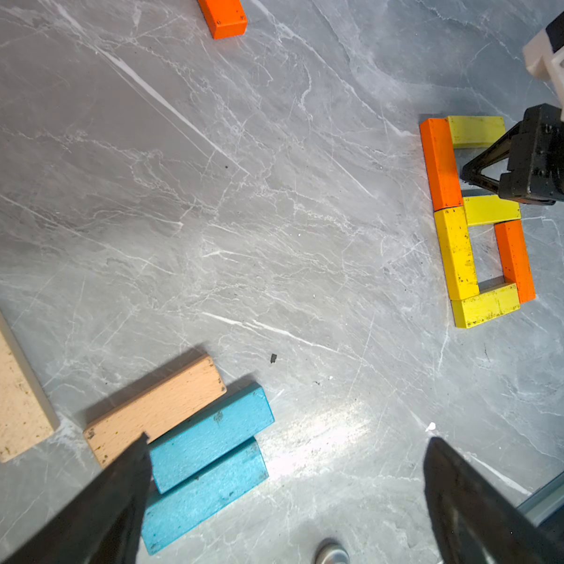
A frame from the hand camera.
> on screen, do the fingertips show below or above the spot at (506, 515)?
above
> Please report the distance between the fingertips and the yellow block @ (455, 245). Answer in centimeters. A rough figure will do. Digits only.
30
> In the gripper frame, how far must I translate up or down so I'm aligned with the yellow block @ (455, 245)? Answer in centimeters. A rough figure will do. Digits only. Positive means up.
-3
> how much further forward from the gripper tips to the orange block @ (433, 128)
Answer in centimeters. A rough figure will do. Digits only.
30
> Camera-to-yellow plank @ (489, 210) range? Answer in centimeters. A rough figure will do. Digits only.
35
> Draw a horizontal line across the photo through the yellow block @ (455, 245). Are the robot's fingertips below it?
yes
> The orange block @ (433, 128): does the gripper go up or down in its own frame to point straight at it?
up
